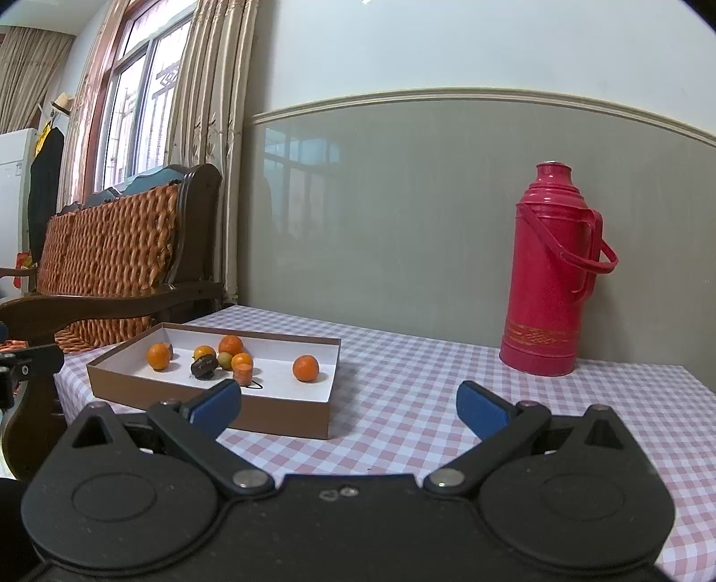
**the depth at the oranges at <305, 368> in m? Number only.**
0.453

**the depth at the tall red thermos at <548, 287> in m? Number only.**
0.473

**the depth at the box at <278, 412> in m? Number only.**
0.323

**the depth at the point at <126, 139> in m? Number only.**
1.515

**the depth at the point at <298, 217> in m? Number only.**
0.826

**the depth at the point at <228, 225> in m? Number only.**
0.859

